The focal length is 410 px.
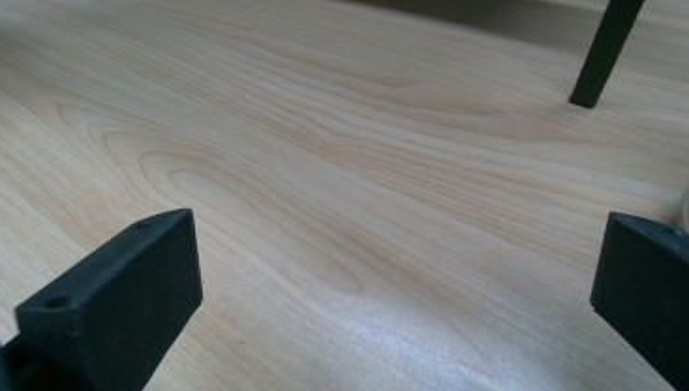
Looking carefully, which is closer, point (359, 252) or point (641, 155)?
point (359, 252)

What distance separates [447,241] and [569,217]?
69mm

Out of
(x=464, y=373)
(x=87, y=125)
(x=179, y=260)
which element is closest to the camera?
(x=179, y=260)

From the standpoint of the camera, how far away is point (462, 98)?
29.3 cm

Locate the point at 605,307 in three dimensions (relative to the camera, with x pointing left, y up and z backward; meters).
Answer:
(-0.062, -0.027, -0.094)

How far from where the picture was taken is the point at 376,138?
0.260 m

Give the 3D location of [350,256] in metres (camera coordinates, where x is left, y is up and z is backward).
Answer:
(-0.003, -0.029, -0.195)

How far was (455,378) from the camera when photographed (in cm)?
15.3

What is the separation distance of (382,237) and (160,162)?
14.1cm

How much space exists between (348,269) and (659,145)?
0.714 feet

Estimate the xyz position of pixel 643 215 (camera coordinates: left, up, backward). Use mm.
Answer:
(-158, -10, -209)

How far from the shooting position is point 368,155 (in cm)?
24.8

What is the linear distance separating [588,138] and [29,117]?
1.224 feet

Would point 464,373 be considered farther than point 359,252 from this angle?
No

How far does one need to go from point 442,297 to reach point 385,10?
13.09 inches

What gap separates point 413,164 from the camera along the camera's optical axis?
24.2 centimetres

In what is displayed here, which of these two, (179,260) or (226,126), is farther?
(226,126)

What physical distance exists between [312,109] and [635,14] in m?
0.205

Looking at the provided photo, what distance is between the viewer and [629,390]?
0.483 feet

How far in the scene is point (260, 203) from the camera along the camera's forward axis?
0.221 meters

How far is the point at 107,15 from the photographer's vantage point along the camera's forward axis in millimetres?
411

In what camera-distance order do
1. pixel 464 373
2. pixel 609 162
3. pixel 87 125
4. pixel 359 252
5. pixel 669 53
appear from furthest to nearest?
pixel 669 53 > pixel 87 125 > pixel 609 162 > pixel 359 252 > pixel 464 373

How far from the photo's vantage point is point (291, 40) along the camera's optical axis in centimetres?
36.6
